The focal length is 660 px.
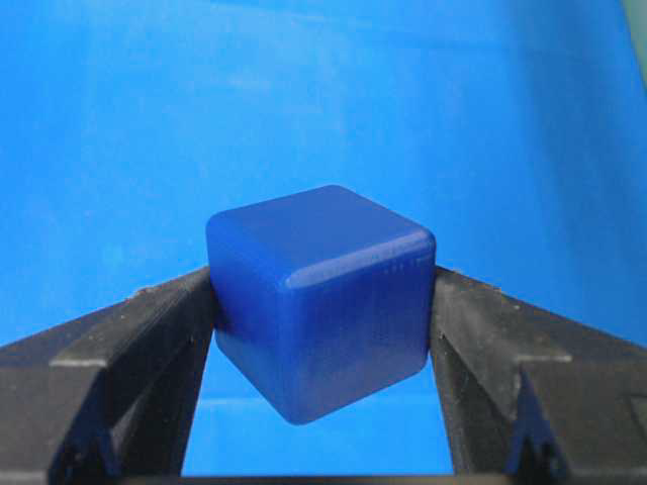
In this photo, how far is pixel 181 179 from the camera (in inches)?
16.10

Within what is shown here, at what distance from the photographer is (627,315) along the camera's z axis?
454 millimetres

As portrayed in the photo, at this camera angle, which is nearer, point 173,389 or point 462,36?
point 173,389

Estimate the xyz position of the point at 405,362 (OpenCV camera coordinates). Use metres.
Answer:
(0.019, 0.024, 0.141)

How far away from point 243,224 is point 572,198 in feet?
1.289

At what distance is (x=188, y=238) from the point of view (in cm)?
39.8

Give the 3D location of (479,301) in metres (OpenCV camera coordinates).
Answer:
(0.029, 0.009, 0.117)

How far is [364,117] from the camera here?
45.4 centimetres

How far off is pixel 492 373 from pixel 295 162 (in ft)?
1.131

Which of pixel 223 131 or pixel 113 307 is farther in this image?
pixel 223 131

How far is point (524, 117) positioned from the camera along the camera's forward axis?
0.485m

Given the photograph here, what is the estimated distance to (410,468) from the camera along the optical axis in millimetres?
382

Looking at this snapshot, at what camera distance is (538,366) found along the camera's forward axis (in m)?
0.087

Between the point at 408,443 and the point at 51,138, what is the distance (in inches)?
11.01

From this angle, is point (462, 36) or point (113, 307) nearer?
point (113, 307)

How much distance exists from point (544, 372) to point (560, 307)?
38.4 centimetres

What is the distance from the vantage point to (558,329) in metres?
0.101

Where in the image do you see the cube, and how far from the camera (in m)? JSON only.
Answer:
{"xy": [321, 299], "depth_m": 0.119}
